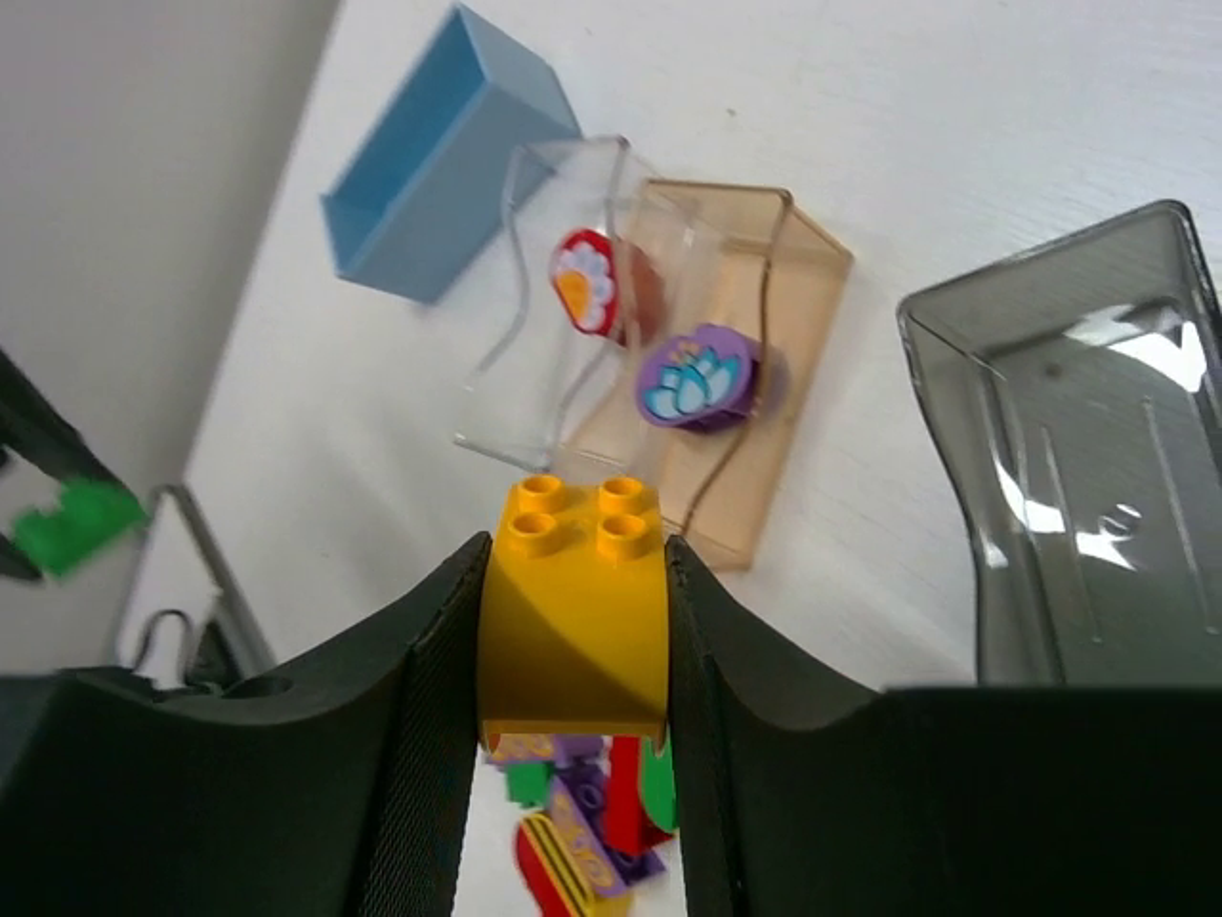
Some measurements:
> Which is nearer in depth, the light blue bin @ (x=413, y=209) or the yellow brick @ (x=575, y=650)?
the yellow brick
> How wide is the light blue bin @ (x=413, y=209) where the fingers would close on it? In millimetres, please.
99 millimetres
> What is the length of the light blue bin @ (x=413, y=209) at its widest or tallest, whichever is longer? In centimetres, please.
17.9 centimetres
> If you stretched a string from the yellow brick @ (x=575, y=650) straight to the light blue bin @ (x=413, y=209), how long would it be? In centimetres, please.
40.1 centimetres
